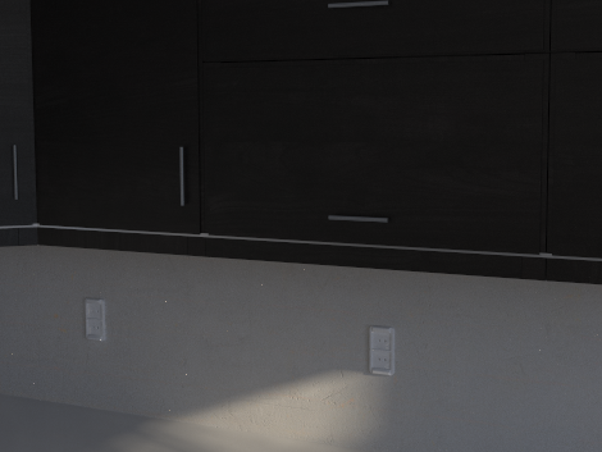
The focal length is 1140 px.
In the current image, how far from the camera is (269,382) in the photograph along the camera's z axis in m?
2.75

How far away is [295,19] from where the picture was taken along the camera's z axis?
2248mm

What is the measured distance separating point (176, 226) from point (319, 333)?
472 mm

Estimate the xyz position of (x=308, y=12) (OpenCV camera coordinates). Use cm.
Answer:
(1, -42, 224)

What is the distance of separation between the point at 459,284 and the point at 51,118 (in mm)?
982

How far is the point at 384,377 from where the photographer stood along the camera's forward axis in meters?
2.61

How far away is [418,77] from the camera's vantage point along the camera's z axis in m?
2.15

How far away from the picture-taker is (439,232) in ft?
7.10

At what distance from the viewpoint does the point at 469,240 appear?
2.14 meters

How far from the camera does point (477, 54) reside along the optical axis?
82.8 inches

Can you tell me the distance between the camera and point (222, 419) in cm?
282

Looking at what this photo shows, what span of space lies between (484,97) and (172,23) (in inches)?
27.3

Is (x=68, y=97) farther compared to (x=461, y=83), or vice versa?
(x=68, y=97)

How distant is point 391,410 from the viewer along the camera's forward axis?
261 cm

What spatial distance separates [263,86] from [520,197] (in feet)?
1.86

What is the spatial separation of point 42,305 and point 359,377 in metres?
0.93

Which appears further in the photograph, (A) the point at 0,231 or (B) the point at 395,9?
(A) the point at 0,231

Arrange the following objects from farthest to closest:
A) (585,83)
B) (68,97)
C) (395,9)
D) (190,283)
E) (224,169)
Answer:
(190,283), (68,97), (224,169), (395,9), (585,83)

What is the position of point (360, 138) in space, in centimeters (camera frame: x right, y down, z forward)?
(11, -17, 222)

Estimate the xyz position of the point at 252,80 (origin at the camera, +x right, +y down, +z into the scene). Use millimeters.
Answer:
(-98, -297, 2305)

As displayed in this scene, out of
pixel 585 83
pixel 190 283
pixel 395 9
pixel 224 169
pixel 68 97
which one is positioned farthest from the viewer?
pixel 190 283

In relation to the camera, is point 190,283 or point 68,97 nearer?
point 68,97

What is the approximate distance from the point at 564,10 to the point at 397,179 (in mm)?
434
